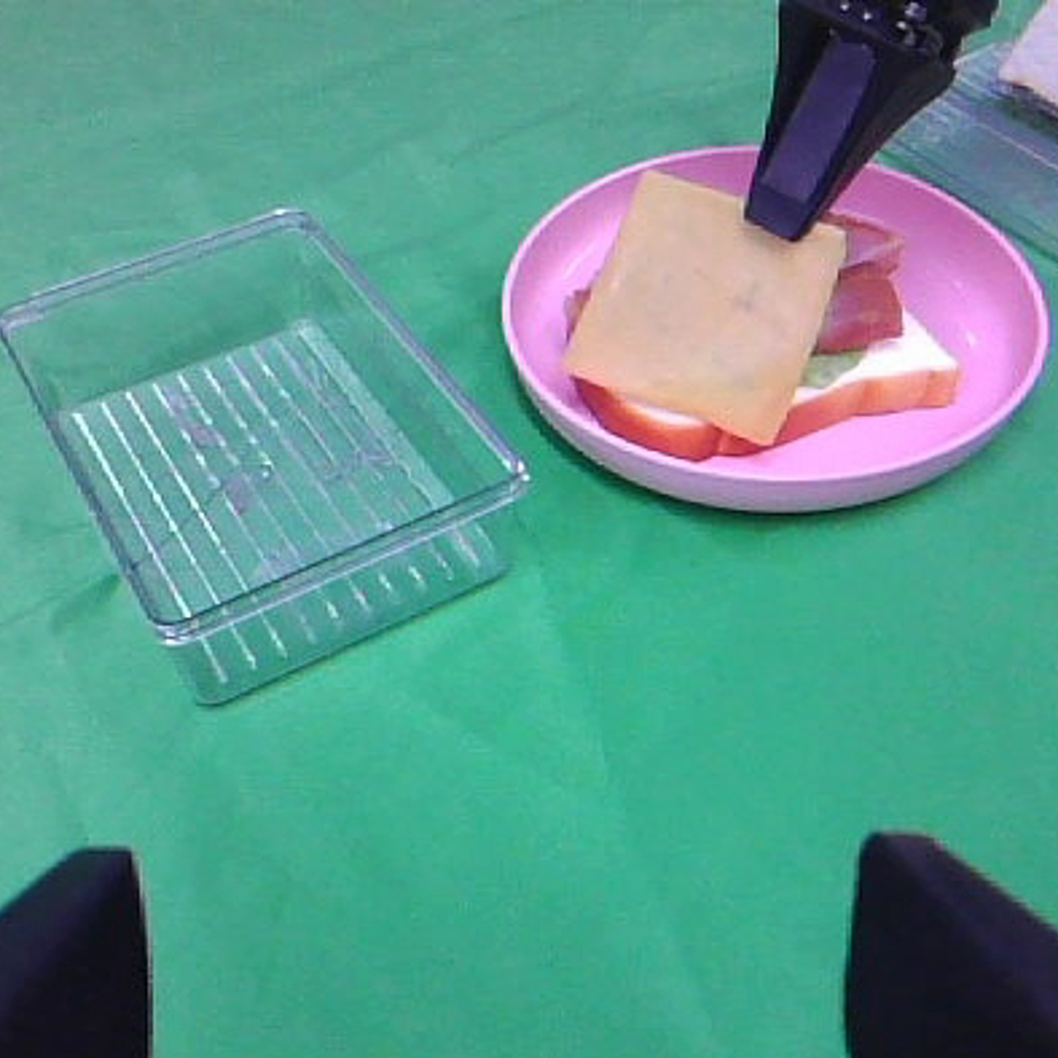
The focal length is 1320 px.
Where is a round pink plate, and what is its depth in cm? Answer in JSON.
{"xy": [965, 280], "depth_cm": 55.0}
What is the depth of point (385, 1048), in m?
0.365
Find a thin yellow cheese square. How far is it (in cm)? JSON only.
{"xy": [702, 315], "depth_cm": 50.4}
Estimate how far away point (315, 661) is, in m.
0.453
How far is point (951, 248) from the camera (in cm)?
55.8
